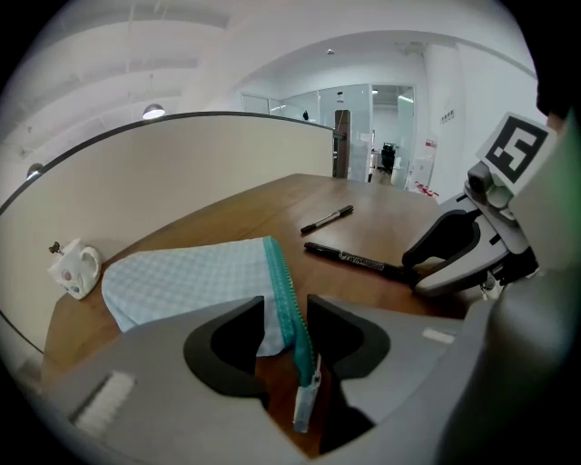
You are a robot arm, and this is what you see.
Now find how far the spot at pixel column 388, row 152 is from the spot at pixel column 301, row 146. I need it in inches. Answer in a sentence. A string stretched from the spot at pixel column 301, row 146 to the spot at pixel column 388, row 152 would measure 158.1 in.
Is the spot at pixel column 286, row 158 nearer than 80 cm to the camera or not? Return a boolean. true
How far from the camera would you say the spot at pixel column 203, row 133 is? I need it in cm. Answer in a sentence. Looking through the camera, the spot at pixel column 203, row 133 is about 29.5 cm away.
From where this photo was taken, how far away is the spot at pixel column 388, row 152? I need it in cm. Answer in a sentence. From the lens, the spot at pixel column 388, row 152 is about 299.2 cm away.
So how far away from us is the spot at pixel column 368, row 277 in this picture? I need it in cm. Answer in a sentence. The spot at pixel column 368, row 277 appears at a camera distance of 13.8 cm.
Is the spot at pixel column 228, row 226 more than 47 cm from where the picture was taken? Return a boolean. false
